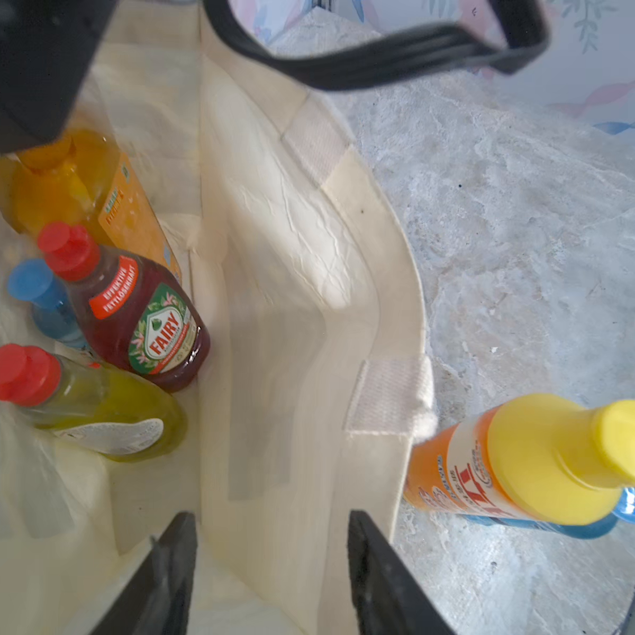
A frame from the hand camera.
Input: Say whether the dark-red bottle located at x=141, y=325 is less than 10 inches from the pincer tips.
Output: Yep.
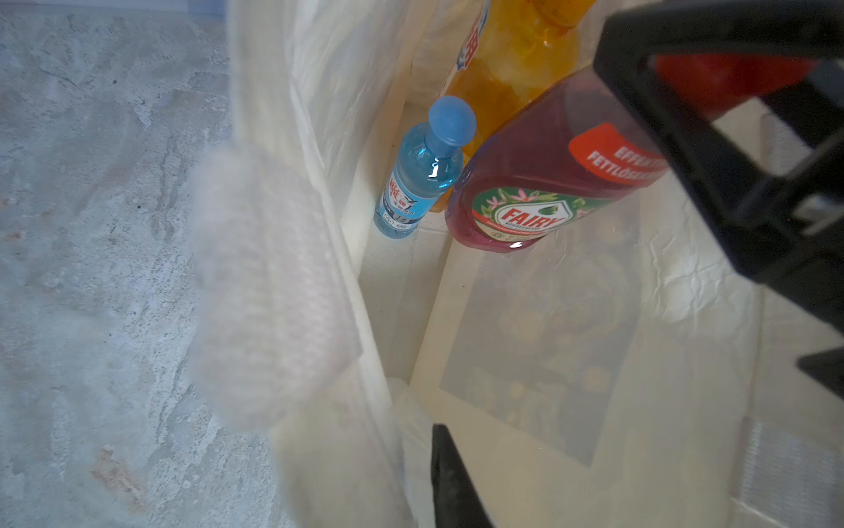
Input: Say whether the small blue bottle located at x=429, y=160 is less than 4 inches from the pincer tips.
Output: Nope.
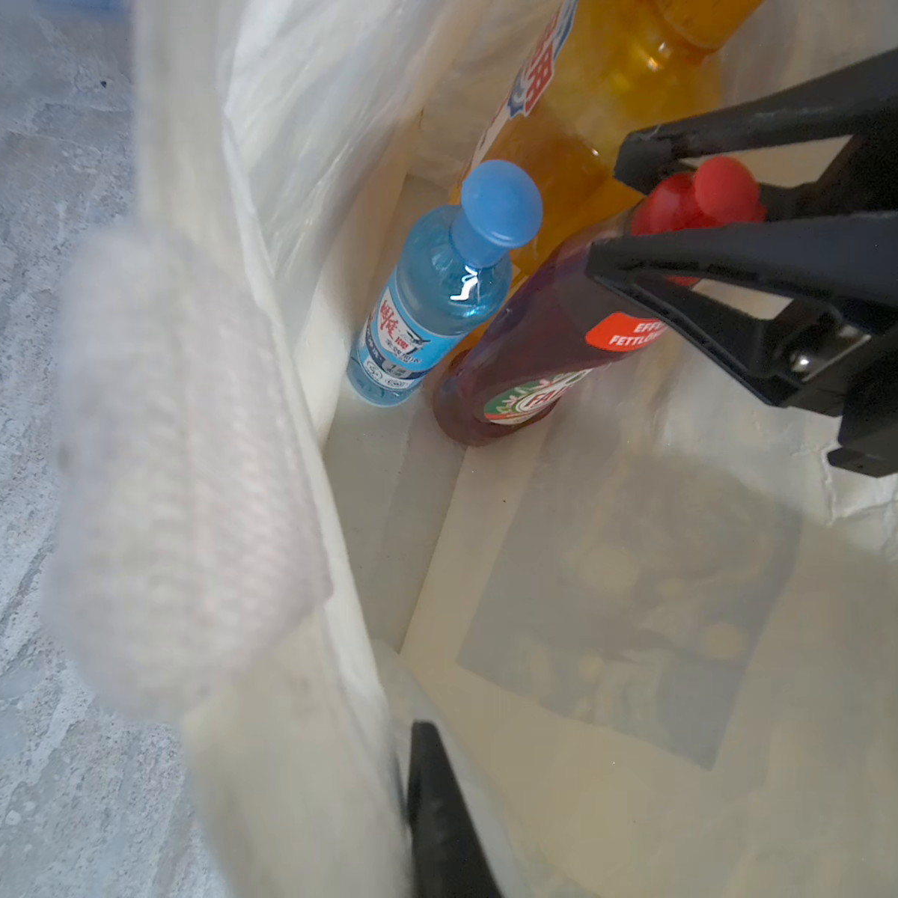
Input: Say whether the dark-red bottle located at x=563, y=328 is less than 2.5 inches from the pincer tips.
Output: Nope.
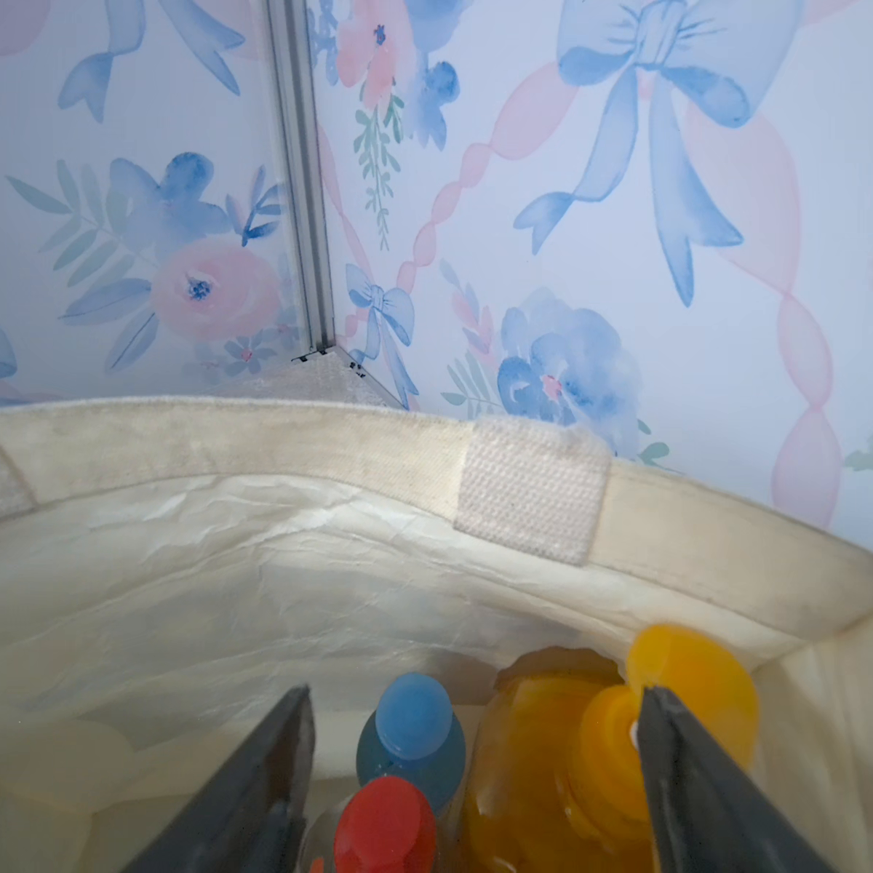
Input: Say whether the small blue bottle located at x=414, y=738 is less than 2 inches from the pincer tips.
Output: Nope.
